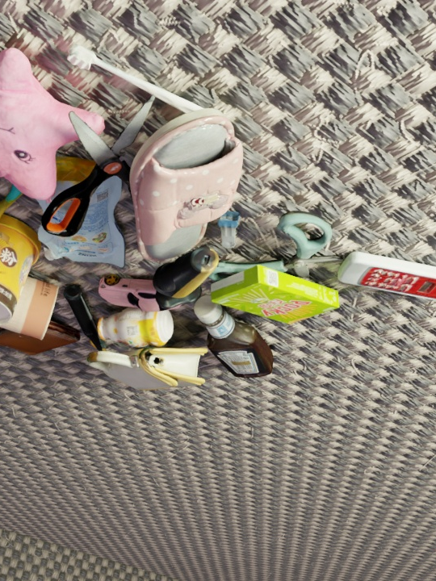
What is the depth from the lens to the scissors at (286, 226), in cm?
89.1
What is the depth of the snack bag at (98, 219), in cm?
88.9
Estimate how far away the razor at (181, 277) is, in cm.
90.6
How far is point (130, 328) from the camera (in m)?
1.057
